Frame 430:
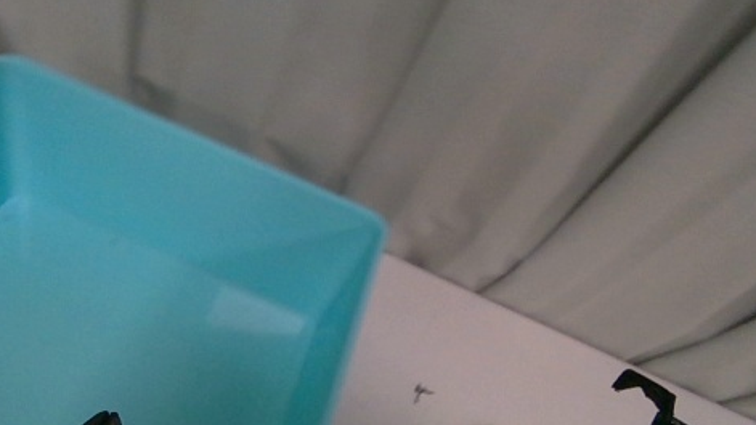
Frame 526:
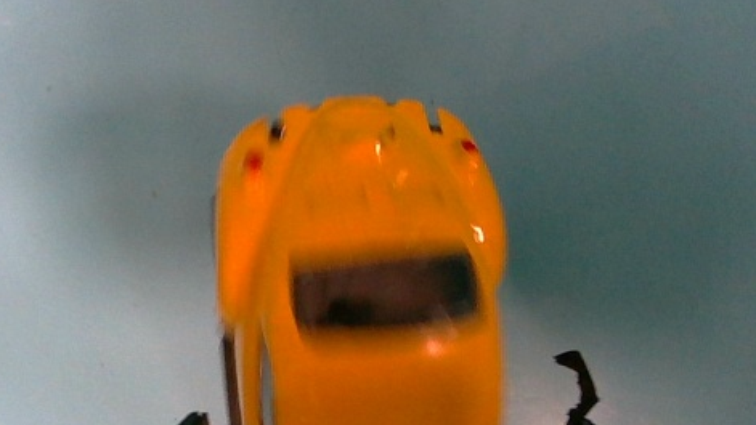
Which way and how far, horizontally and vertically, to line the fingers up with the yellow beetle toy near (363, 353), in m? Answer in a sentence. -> Adjust 0.003 metres to the left and 0.020 metres up.
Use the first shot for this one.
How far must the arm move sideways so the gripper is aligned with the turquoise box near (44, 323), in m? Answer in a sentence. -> It's 0.169 metres to the left.
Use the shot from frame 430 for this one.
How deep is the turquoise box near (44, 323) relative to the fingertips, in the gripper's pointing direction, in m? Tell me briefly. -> Something like 0.239 metres.
